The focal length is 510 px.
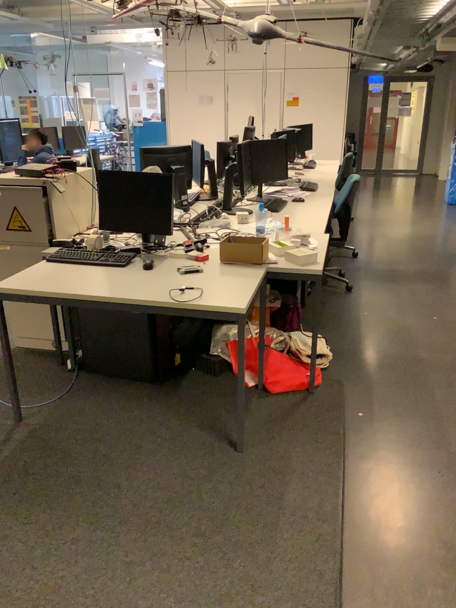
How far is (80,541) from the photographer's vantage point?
1855mm

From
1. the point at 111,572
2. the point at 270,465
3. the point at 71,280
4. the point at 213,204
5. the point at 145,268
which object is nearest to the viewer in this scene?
the point at 111,572

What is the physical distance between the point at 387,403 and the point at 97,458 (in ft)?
5.01

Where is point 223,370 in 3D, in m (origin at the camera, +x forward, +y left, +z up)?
(3.04, 0.02, -0.44)

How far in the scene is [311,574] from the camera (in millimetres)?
1730

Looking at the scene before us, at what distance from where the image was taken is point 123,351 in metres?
2.92

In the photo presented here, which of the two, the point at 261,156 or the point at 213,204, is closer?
the point at 213,204

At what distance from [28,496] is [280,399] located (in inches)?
52.6

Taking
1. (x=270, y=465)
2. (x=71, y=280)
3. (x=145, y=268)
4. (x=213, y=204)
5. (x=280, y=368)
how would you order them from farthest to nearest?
(x=213, y=204) > (x=280, y=368) > (x=145, y=268) > (x=71, y=280) > (x=270, y=465)

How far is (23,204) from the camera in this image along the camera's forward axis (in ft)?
9.96

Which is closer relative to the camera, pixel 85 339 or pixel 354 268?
pixel 85 339

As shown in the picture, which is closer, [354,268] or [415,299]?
[415,299]

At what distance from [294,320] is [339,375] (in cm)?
43

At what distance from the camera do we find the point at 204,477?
218cm

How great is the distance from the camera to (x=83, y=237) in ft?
9.88

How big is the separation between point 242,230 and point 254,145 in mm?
1344

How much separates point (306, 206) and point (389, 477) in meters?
2.56

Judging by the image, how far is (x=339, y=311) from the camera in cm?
395

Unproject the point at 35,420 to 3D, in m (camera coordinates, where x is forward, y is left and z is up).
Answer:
(2.57, 0.97, -0.62)

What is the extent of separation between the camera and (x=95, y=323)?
2941 mm

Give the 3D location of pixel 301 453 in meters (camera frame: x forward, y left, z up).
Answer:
(2.33, -0.34, -0.72)

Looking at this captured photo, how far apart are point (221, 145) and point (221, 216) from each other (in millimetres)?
514

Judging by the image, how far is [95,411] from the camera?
8.73 feet
